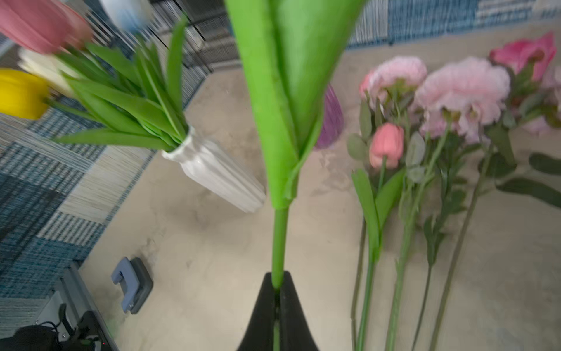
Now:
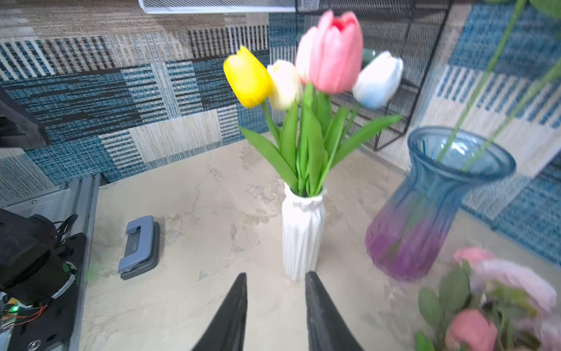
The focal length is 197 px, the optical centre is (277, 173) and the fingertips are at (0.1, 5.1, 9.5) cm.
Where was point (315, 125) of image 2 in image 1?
[94, 86]
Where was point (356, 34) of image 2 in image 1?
out of view
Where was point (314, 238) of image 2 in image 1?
[226, 171]
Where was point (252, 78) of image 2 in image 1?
[5, 93]
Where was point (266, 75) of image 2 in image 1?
[18, 78]
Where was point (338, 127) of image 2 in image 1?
[131, 70]
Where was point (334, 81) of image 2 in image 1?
[35, 35]
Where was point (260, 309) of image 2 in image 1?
[240, 249]
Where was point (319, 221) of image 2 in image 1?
[213, 155]
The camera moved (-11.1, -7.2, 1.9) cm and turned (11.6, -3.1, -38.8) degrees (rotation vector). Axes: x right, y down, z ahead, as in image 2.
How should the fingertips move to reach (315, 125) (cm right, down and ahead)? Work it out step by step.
In image 1: (94, 86)
Lens distortion: small
Without the rotation = (94, 86) rotated by (-11.6, 3.1, 38.8) degrees = (198, 53)
Parallax in x = 198 - 315 = -117 px
Pixels from centre = 198 - 277 = -79 px
Depth = (focal length · move right - pixels from centre · move ahead) / parallax = (197 · (-11.1) - (-79) · 1.9) / (-117) = (-2186.7 - (-150.1)) / (-117) = -2036.6 / (-117) = 17.4 cm
Right of the camera ≈ 3.4 cm
Down from the camera ≈ -3.9 cm
From the fingertips = (right, down, depth) - fingertips = (3.4, -3.9, 17.4) - (0.1, 5.1, 9.5) = (3.3, -9.0, 7.9) cm
Is that point where the fingertips would close? no
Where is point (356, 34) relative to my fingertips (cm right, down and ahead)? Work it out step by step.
In image 1: out of view, so can't triangulate
Depth ≈ 12.5 cm
Right of the camera ≈ 5.0 cm
Down from the camera ≈ -8.3 cm
From the fingertips = (right, down, depth) - fingertips = (5.0, -8.3, 12.5) - (0.1, 5.1, 9.5) = (4.9, -13.4, 3.0) cm
Is that point where the fingertips would close? no
